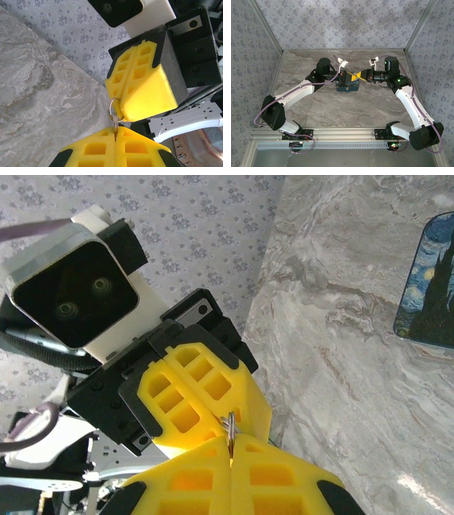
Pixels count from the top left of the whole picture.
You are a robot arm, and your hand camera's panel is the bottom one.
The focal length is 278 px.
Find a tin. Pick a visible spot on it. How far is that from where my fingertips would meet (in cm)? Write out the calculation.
Where the fingertips would meet: at (231, 449), depth ≈ 9.3 cm
Tin: at (429, 288), depth ≈ 27.0 cm
Ahead = object depth − fingertip depth = 27.0 − 9.3 = 17.7 cm
Right of the fingertips ≈ 19.8 cm
Down from the fingertips ≈ -9.1 cm
Total distance = √(ahead² + right² + down²) = √(17.7² + 19.8² + (-9.1)²) = 28.1 cm
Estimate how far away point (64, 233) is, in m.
0.117
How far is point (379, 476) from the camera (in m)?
0.359
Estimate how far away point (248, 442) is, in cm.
8.4
